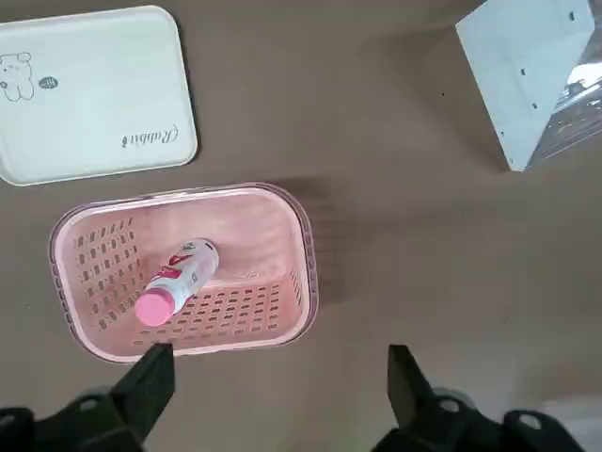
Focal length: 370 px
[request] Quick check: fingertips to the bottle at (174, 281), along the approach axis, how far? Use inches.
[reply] 10.4 inches
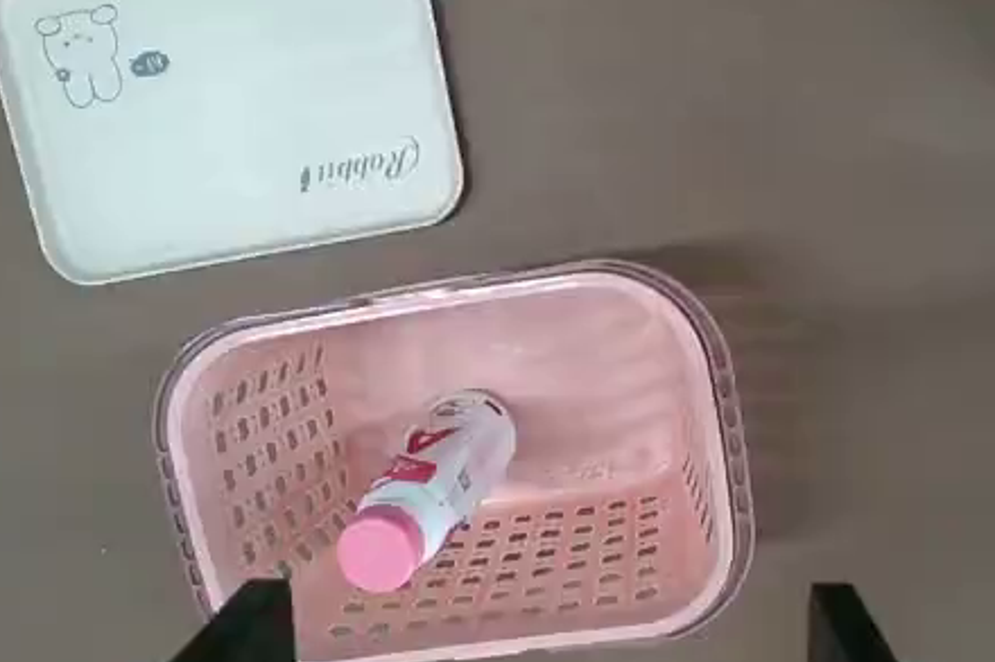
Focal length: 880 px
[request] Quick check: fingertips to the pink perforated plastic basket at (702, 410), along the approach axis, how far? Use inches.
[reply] 10.6 inches
